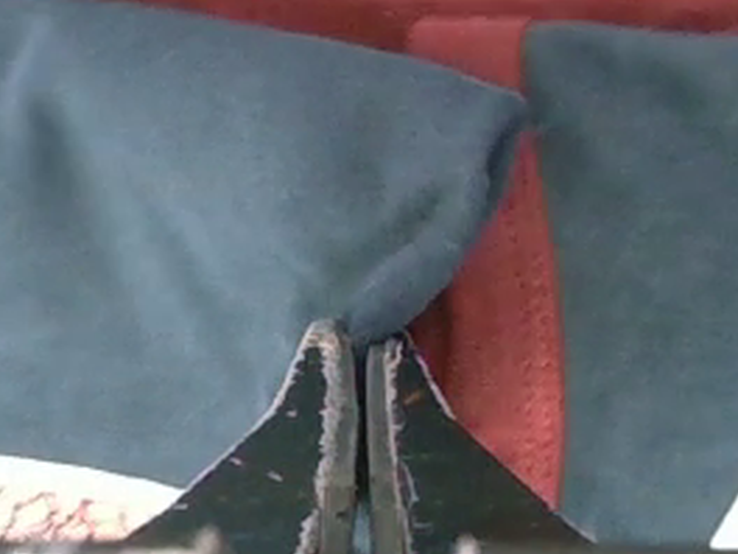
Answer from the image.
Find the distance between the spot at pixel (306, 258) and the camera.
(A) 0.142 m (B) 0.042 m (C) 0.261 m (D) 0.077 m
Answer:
A
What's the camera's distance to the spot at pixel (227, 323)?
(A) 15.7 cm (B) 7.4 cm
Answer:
A
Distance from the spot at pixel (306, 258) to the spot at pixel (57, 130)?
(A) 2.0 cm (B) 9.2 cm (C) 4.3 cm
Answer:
C
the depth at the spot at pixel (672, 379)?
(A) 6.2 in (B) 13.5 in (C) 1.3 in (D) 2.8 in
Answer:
A
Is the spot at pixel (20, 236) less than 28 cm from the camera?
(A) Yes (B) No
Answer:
A
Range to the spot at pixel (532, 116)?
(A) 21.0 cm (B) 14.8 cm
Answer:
B
